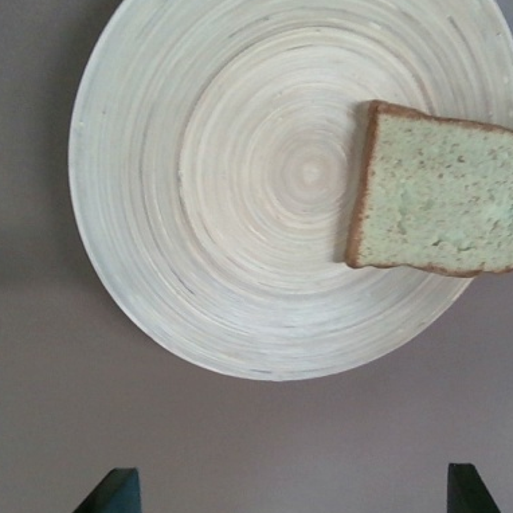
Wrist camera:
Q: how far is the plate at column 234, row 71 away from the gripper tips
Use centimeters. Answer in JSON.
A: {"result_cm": 23.7}
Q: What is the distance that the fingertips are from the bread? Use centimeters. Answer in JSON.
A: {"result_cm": 25.4}
